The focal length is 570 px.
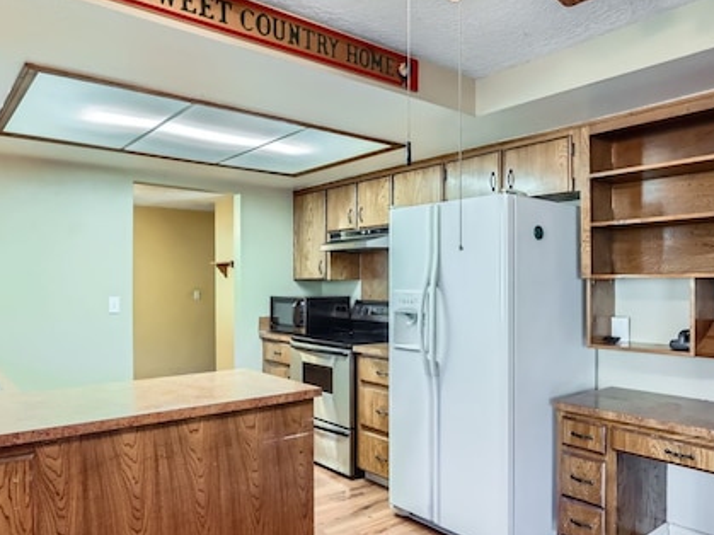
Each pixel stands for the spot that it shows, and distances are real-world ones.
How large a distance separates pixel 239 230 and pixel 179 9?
289cm

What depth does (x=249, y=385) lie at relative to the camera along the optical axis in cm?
224

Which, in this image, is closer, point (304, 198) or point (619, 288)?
point (619, 288)

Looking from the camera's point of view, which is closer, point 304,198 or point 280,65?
point 280,65

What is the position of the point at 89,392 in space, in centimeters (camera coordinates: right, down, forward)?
(-96, 46, 213)

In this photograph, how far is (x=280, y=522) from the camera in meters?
2.12

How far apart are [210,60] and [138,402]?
126cm

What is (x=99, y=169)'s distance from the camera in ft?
13.4

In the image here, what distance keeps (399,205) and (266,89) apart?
1706mm

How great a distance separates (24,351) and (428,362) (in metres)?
2.62

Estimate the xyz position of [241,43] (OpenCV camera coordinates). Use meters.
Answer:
(-0.40, -0.78, 2.11)

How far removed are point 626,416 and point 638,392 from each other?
509 millimetres

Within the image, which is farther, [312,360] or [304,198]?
[304,198]

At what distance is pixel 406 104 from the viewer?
2693mm

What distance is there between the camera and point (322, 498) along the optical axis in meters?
3.43

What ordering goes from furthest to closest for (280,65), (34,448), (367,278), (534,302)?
(367,278), (534,302), (280,65), (34,448)

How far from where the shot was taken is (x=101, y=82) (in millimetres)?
2478

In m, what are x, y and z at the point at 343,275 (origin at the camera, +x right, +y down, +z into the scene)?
(-0.10, 0.07, 4.73)

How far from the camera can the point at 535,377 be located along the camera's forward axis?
265cm

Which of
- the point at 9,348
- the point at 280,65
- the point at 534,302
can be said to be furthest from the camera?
the point at 9,348

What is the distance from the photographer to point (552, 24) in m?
2.22

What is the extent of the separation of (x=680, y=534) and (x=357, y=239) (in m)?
2.75

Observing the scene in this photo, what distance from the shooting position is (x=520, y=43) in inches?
94.4
